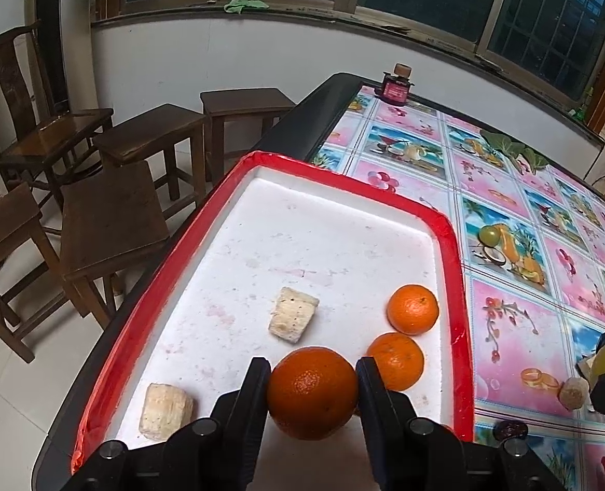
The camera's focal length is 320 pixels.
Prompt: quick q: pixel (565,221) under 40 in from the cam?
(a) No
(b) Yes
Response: b

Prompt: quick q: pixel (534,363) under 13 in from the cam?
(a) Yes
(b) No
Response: a

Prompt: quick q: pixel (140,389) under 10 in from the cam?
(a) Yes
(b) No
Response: a

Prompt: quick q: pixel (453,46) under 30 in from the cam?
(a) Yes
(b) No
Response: b

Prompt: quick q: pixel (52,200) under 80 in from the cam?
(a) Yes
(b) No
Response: a

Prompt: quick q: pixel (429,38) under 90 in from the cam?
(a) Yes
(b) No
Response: a

